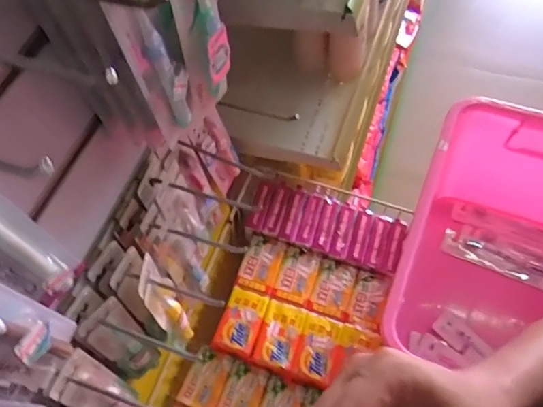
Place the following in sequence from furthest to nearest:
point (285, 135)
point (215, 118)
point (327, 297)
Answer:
point (327, 297) → point (285, 135) → point (215, 118)

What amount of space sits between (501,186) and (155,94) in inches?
34.31

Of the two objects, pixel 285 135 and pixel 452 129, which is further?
pixel 452 129

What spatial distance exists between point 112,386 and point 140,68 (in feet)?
1.187

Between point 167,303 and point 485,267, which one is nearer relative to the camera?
point 167,303

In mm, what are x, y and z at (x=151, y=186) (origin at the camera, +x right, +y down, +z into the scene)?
(-142, -21, 560)

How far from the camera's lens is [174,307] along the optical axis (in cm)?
58.0

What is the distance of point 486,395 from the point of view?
0.260 metres

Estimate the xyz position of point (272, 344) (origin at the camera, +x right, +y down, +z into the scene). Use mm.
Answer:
(1, 247, 826)

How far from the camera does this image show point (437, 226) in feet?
3.716

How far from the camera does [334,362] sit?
0.813 metres

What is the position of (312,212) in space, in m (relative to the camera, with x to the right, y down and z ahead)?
(0.082, 0.017, 0.945)

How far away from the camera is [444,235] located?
1.128 m

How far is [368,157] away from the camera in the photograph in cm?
139.0

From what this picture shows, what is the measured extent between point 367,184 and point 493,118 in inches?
20.21

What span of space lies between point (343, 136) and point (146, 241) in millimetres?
567

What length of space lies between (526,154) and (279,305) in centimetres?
58.1

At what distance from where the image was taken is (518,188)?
39.98 inches

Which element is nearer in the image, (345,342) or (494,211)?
(345,342)

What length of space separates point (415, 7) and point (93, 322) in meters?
1.804

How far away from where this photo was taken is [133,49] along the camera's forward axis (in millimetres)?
354

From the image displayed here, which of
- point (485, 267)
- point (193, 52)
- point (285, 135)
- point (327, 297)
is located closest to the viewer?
point (193, 52)

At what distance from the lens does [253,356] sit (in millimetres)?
822
